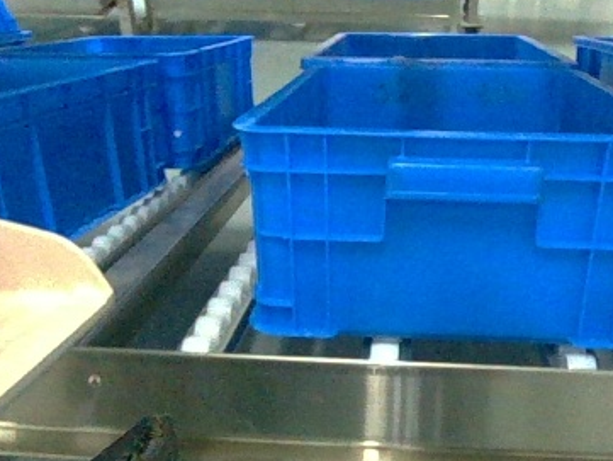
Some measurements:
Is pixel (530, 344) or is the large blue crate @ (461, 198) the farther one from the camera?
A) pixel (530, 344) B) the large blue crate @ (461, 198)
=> A
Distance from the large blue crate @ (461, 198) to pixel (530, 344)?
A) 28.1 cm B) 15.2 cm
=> B
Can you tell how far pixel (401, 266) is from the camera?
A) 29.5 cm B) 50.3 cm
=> B
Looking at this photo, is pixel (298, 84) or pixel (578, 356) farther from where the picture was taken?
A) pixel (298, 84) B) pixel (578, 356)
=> A
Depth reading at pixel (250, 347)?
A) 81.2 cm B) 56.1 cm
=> B
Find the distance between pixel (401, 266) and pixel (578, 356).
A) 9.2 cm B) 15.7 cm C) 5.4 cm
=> B
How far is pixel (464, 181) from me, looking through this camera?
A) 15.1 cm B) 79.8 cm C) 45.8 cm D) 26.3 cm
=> C
